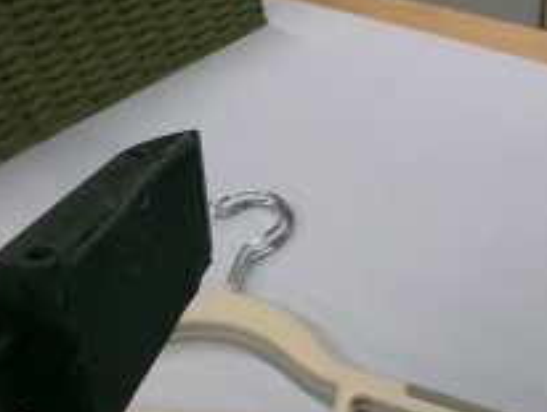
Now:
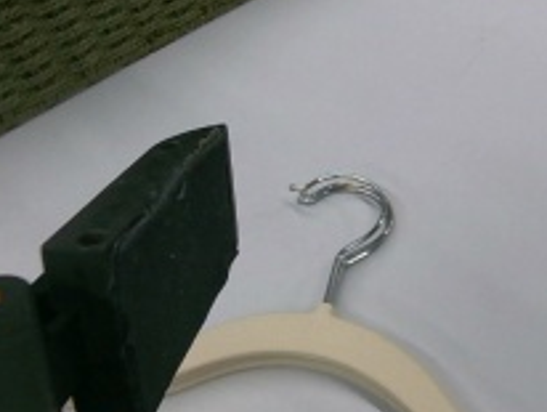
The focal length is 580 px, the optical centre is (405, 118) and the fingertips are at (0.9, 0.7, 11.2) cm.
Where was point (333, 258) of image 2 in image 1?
[238, 251]
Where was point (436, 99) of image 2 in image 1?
[340, 131]
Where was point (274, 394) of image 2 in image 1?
[182, 358]
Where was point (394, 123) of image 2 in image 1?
[302, 152]
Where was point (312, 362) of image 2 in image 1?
[213, 331]
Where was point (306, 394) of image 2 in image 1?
[208, 358]
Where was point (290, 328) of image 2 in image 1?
[198, 304]
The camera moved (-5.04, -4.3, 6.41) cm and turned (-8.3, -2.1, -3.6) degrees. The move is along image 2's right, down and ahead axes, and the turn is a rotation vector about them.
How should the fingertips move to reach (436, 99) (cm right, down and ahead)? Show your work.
Match in image 1: (340, 131)
Lens distortion: small
Without the rotation = (340, 131) rotated by (8.3, 2.1, 3.6) degrees = (363, 43)
Parallax in x = 363 - 436 = -73 px
Pixels from centre = 363 - 405 = -42 px
Depth = (focal length × move right - pixels from centre × move ahead) / parallax = (580 × (-5.04) - (-42) × 6.41) / (-73) = (-2923.2 - (-269.22)) / (-73) = -2653.98 / (-73) = 36.4 cm
Right of the camera = (x - centre x) × depth / focal length = (436 - 405) × 36.4 / 580 = 1.9 cm
Down from the camera = (y - centre y) × depth / focal length = (99 - 118) × 36.4 / 580 = -1.2 cm
Offset = (right, down, depth) - fingertips = (1.9, -1.2, 36.4) - (0.9, 0.7, 11.2) = (1.0, -1.9, 25.2) cm
Between the fingers? no
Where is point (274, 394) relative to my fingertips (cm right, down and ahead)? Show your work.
Match in image 1: (182, 358)
Lens distortion: small
Without the rotation = (182, 358) rotated by (8.3, 2.1, 3.6) degrees = (204, 249)
Parallax in y = 249 - 394 = -145 px
Pixels from centre = 249 - 118 = 131 px
Depth = (focal length × move down - pixels from centre × move ahead) / parallax = (580 × (-4.3) - 131 × 6.41) / (-145) = (-2494 - 839.71) / (-145) = -3333.71 / (-145) = 23.0 cm
Right of the camera = (x - centre x) × depth / focal length = (274 - 405) × 23.0 / 580 = -5.2 cm
Down from the camera = (y - centre y) × depth / focal length = (394 - 118) × 23.0 / 580 = 10.9 cm
Offset = (right, down, depth) - fingertips = (-5.2, 10.9, 23.0) - (0.9, 0.7, 11.2) = (-6.1, 10.2, 11.8) cm
Between the fingers? no
